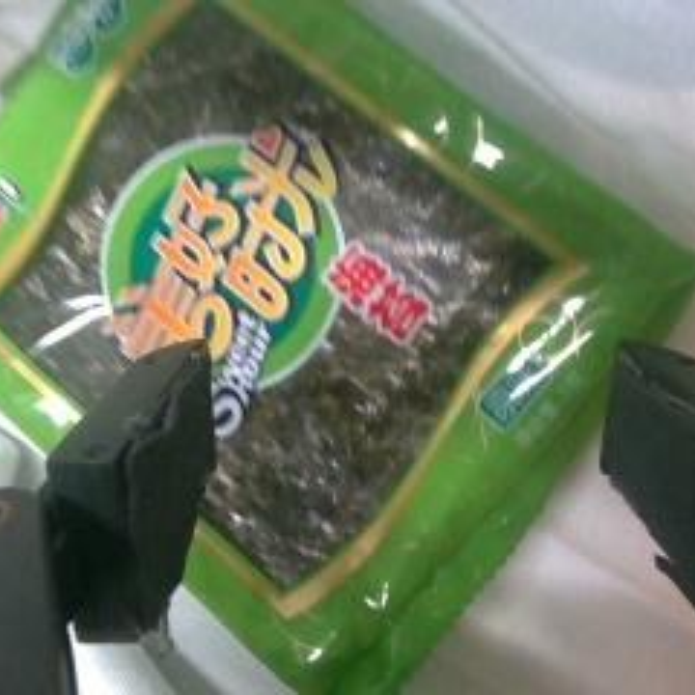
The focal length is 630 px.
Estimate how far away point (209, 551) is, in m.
0.123
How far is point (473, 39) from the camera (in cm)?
11.3
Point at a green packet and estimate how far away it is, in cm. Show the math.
Location: (236, 183)
Endpoints: (6, 98), (539, 502)
Span in pixels = √((539 - 6)² + (502 - 98)²) = 669 px
Actual span ≈ 13.3 cm
Depth = focal length · actual span / span in pixels = 630 · 13.3 / 669 = 12.5 cm
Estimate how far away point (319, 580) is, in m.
0.119
